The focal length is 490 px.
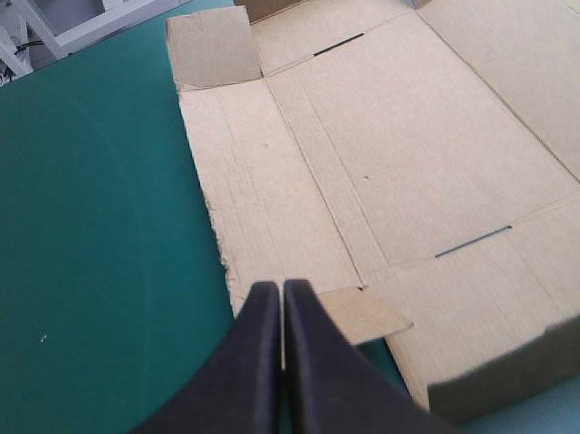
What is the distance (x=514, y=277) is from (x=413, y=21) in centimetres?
29.2

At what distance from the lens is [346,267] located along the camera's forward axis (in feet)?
1.24

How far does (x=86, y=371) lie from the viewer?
39.1cm

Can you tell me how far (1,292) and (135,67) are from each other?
0.30 meters

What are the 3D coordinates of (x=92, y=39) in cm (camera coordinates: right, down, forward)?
(-93.0, -84.0, 228.1)

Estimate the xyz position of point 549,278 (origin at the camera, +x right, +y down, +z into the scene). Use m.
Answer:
(0.170, 0.040, 0.337)

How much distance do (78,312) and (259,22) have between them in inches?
14.81

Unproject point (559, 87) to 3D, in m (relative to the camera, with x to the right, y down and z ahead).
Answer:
(0.221, -0.107, 0.412)

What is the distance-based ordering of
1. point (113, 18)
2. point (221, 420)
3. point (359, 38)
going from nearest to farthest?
point (221, 420) < point (359, 38) < point (113, 18)

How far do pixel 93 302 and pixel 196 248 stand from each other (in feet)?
0.32

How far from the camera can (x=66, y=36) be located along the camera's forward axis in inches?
89.67

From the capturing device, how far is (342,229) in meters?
0.40

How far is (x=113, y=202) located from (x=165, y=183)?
5.5 cm

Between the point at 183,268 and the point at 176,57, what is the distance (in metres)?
0.24

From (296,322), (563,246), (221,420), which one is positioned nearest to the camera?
(221,420)

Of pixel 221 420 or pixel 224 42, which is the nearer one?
pixel 221 420

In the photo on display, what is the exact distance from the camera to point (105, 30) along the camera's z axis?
2.27 metres

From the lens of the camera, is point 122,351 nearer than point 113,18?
Yes

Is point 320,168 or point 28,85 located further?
point 28,85

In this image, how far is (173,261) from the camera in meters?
0.42

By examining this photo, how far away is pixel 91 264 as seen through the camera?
0.45 meters

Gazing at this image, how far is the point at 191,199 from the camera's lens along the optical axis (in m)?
0.46

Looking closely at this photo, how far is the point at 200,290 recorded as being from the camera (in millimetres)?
403
